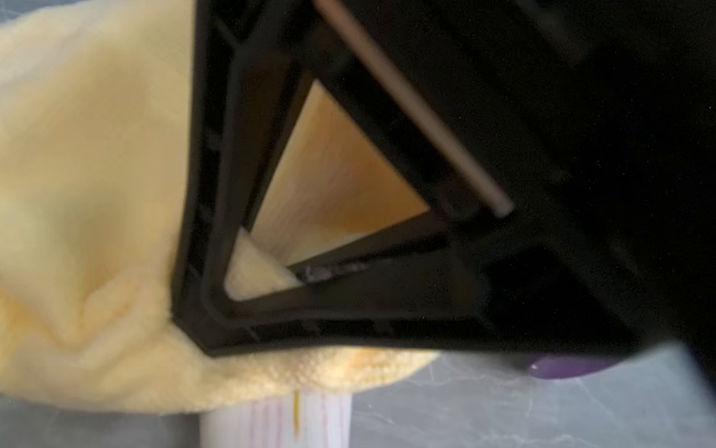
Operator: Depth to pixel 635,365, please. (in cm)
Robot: Estimated at 15.9cm.
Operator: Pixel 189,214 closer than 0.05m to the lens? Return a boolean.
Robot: false
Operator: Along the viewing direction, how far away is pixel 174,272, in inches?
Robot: About 3.2in.
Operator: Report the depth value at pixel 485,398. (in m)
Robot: I'd say 0.131m.
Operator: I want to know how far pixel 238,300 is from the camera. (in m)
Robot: Depth: 0.086m.
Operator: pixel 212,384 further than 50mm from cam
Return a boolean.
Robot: true
